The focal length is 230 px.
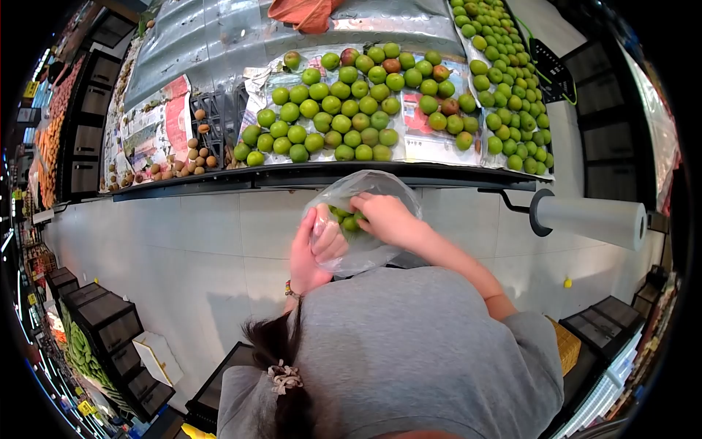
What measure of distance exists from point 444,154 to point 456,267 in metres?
0.22

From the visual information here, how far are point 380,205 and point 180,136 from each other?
521 mm

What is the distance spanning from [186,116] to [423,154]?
56.3cm

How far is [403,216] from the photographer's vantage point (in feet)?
1.11

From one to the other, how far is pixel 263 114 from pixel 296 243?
0.936 feet

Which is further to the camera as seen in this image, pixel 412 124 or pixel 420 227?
pixel 412 124

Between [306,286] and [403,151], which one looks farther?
[403,151]

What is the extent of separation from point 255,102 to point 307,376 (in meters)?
0.49

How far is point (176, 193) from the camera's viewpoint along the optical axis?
57.6 centimetres

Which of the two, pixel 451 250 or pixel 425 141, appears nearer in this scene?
pixel 451 250

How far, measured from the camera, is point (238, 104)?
412mm

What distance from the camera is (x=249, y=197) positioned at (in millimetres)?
1469

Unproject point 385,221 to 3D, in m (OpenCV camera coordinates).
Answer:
(0.060, 0.002, 0.342)

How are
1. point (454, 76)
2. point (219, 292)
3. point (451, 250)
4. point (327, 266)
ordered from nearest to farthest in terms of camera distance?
point (327, 266) < point (451, 250) < point (454, 76) < point (219, 292)

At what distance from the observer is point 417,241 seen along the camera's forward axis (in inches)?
12.72

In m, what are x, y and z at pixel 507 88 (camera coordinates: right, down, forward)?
(0.361, -0.294, 0.342)

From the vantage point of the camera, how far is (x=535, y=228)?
0.40 metres

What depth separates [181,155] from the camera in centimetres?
44.9

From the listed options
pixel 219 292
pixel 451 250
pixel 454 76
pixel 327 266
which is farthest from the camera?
pixel 219 292

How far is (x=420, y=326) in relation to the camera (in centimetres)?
18.3

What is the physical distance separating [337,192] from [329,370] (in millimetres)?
230

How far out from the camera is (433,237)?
321 mm

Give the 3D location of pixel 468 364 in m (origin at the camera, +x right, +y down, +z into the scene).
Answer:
(0.107, 0.126, 0.144)
